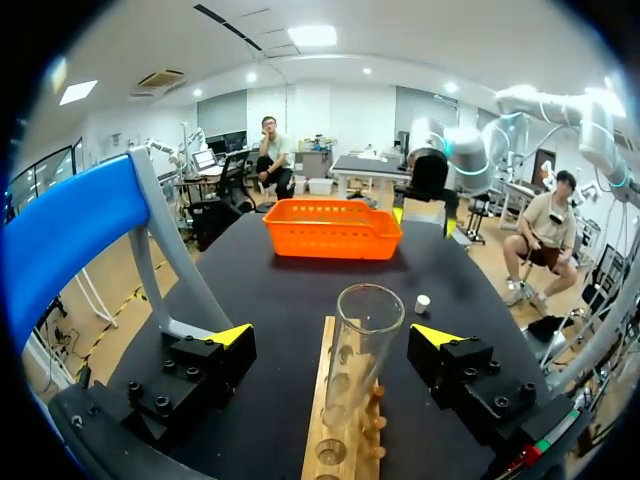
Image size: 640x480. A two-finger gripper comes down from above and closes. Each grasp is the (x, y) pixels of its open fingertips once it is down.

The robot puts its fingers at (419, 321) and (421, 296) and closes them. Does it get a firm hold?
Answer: Yes

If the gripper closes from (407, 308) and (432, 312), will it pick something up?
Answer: Yes

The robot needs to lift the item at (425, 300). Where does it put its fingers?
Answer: [[408, 305], [432, 313]]

